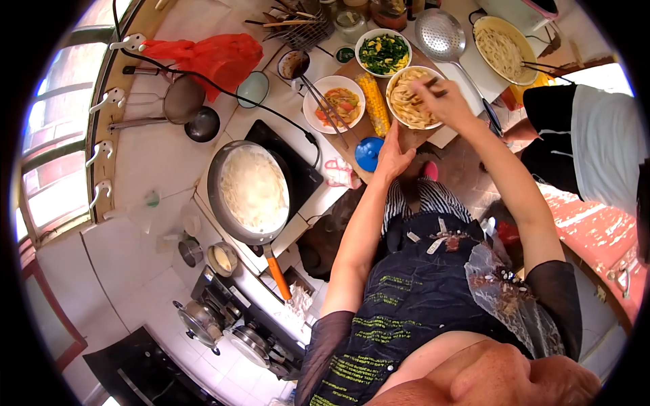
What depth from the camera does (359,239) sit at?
375 mm

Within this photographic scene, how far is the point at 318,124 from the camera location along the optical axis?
0.507 m

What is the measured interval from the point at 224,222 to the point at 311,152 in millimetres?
389

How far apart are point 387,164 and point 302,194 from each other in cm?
28.3

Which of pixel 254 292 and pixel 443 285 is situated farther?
pixel 254 292

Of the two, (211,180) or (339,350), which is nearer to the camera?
(339,350)

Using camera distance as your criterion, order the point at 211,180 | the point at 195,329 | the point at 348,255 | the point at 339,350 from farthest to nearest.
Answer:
the point at 195,329, the point at 211,180, the point at 348,255, the point at 339,350

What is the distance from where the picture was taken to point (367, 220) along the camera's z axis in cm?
39.1

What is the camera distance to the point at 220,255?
2.803 ft

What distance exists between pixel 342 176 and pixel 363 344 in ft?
1.396

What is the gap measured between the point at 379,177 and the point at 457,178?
1037mm

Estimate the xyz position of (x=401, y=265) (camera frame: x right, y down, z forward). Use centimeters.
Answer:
(9.3, 7.8, 28.4)

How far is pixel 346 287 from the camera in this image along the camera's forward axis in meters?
0.318

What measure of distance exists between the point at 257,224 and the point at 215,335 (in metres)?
0.633

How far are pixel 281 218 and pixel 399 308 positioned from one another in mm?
468

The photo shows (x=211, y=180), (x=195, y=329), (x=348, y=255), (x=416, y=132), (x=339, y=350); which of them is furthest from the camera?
(x=195, y=329)

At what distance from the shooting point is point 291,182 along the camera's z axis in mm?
607

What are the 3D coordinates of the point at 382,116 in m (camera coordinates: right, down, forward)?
(0.112, -0.234, 0.466)

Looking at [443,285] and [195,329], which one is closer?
[443,285]

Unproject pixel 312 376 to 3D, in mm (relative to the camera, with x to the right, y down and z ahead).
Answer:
(-27, 188, 182)

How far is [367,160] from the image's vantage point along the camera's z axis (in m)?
0.531

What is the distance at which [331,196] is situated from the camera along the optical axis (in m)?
0.632

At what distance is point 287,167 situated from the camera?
1.946ft
